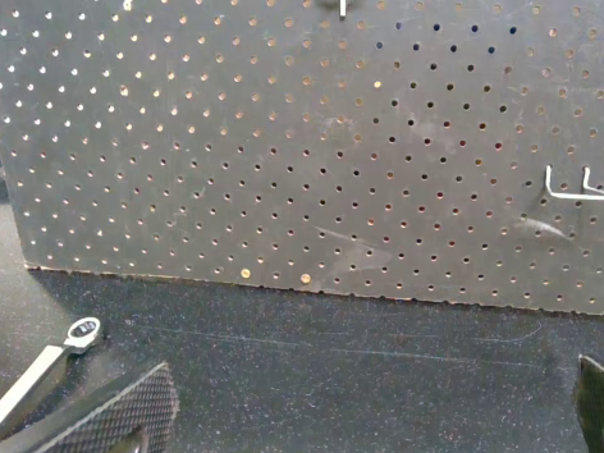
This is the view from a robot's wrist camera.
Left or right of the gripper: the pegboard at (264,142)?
left
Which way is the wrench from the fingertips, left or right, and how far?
left: 0.222 m
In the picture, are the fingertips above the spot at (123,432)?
yes
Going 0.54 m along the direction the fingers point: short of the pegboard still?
no
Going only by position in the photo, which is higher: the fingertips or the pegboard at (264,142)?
the pegboard at (264,142)
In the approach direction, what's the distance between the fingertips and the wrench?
about 0.160 m
